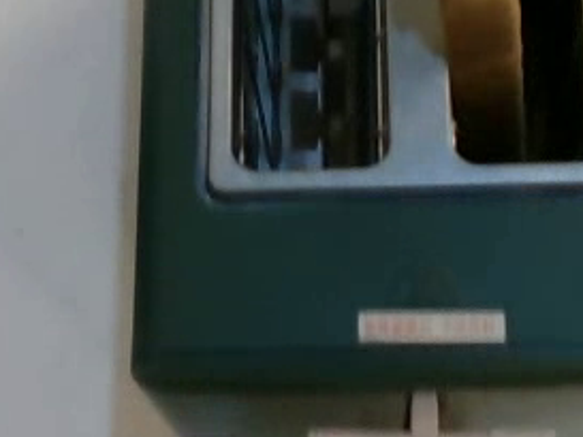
What's the range from the camera to the spot at 453,418? [centimetres]
Approx. 29.4 cm
What distance separates the spot at 253,231 from the toaster located at 432,267? [centimetres]
Approx. 3.9 cm
Can you tell if the spot at 270,376 is more than 12 cm away from the camera? Return a boolean.
True
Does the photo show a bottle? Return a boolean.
False
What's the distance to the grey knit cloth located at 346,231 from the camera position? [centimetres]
Grey knit cloth not visible
